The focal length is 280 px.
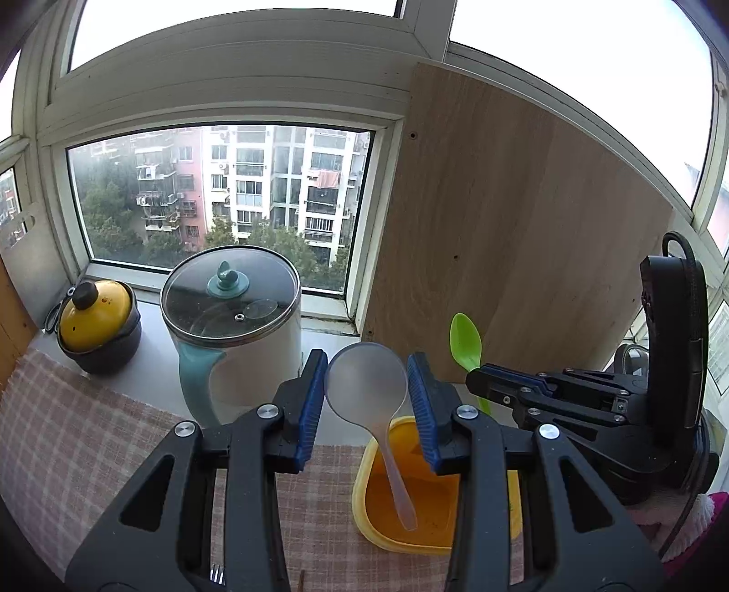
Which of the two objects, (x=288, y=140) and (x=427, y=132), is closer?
(x=427, y=132)

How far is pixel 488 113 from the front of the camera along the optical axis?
0.232 m

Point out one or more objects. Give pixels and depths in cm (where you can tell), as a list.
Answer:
- translucent round-bowled spoon (366, 386): 11.0 cm
- wooden board (501, 227): 29.4 cm
- small lidded pot (97, 328)
- container (400, 537)
- electric pot (233, 328): 24.1 cm

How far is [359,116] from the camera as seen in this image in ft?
0.921

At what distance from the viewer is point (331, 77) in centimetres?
23.2

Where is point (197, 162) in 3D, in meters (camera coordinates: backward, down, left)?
(-0.342, -0.191, 0.257)

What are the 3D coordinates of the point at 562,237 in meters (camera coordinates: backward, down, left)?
(-0.298, -0.065, -0.256)

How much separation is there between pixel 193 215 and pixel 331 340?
317 mm

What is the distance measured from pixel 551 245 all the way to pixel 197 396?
0.435 metres

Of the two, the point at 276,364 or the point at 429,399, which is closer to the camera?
the point at 429,399

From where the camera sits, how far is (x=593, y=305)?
1.152ft

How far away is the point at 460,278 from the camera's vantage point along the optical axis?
1.068ft

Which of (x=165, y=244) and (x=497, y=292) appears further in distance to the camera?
(x=165, y=244)

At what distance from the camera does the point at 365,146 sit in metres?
0.342

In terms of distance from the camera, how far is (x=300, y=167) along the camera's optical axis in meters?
0.364

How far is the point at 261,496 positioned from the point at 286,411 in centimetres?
3.4

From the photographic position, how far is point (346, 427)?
0.333 m

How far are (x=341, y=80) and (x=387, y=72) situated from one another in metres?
0.050
